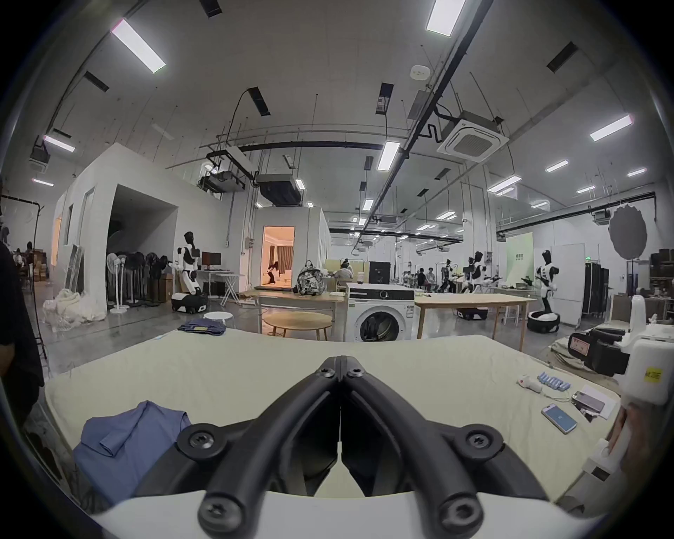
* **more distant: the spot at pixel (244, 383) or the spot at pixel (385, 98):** The spot at pixel (385, 98)
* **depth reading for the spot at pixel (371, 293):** 1.66 m
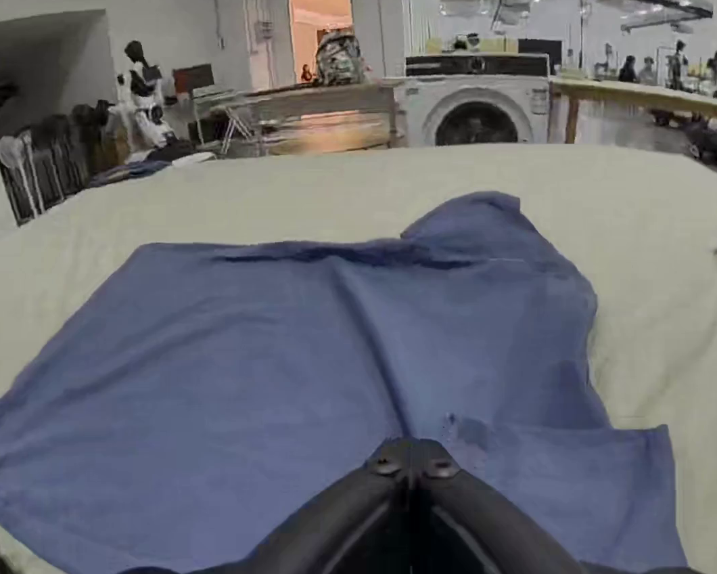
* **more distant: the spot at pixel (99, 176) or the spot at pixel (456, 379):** The spot at pixel (99, 176)
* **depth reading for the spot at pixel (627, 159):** 0.80 m
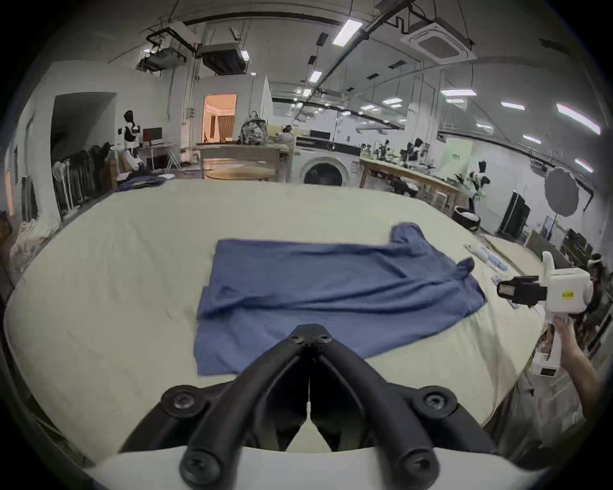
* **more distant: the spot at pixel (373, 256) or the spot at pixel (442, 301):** The spot at pixel (373, 256)
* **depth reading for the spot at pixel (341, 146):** 1.38 m
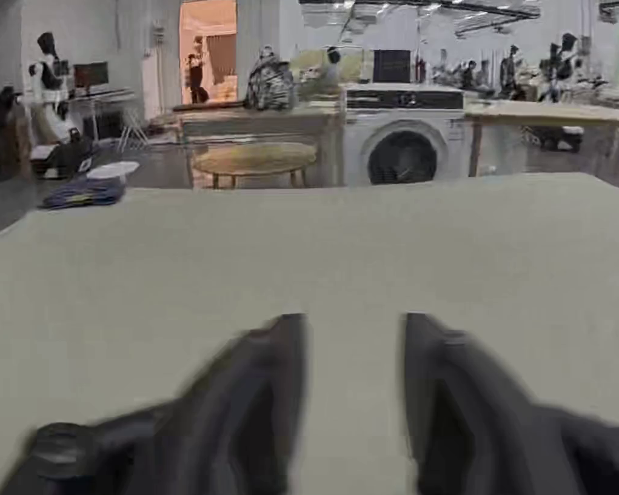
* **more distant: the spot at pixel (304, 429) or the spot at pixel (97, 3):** The spot at pixel (97, 3)
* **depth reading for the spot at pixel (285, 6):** 5.64 m
